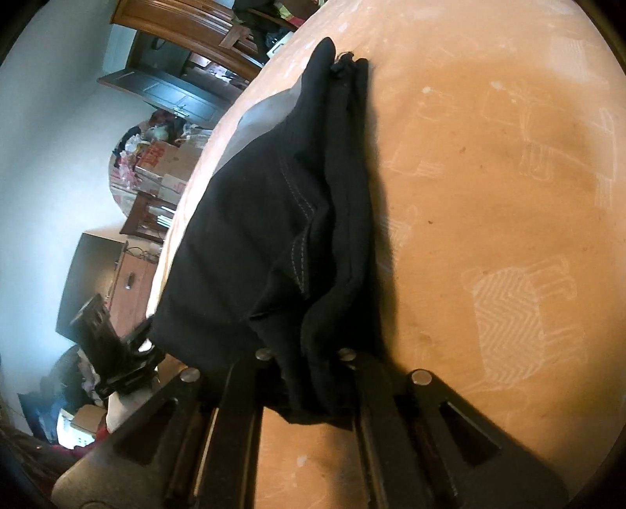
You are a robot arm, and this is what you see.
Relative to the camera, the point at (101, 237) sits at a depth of 1.42 m.
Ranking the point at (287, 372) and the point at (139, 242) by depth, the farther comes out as the point at (139, 242).
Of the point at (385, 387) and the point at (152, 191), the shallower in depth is the point at (385, 387).
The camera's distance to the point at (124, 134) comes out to 1.61 m.
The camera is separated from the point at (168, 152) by 1.70 m.
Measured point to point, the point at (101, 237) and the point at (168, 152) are 0.94 m apart.
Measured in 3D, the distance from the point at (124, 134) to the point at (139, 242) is 1.12 m.
